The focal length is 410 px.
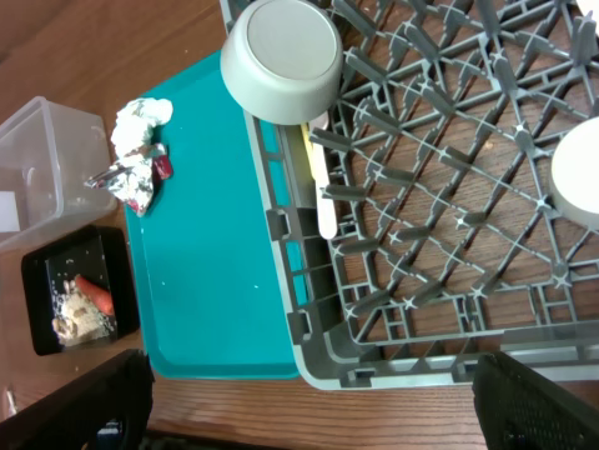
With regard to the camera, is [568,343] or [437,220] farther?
[437,220]

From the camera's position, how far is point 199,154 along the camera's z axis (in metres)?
0.56

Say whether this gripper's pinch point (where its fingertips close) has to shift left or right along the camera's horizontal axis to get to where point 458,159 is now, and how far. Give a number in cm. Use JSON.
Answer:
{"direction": "right", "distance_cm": 13.3}

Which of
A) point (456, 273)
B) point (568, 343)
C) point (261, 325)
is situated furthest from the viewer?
point (261, 325)

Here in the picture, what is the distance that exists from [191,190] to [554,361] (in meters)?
0.46

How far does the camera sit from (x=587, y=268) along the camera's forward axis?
31.5cm

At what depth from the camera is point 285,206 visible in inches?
15.53

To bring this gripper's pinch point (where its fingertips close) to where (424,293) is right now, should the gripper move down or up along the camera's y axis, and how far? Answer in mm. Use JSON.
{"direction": "down", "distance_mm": 26}

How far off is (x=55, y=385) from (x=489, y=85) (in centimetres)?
88.5

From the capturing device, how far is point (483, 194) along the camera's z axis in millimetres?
360

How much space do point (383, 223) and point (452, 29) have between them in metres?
0.19

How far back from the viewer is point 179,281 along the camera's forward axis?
0.59 meters

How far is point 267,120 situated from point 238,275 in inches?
8.80

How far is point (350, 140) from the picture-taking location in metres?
0.41

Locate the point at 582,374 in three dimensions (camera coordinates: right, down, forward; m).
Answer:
(0.176, 0.093, 0.245)

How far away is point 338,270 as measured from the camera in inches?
16.87

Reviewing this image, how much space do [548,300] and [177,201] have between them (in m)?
0.47

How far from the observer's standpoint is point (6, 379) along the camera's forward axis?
2.961 feet

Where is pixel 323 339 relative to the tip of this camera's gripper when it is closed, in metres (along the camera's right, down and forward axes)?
(0.021, 0.075, 0.293)

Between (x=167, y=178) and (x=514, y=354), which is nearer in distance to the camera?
(x=514, y=354)

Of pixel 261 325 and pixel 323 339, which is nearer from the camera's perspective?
pixel 323 339

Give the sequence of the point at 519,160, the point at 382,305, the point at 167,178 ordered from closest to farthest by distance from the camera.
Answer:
the point at 519,160
the point at 382,305
the point at 167,178

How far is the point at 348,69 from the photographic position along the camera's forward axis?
0.41 meters

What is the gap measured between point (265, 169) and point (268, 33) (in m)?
0.12

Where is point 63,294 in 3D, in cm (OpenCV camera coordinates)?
(-43.8, 12.8, 76.1)

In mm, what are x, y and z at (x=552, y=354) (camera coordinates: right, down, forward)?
(179, 92, 280)

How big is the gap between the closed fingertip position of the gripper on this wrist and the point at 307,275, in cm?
30.1
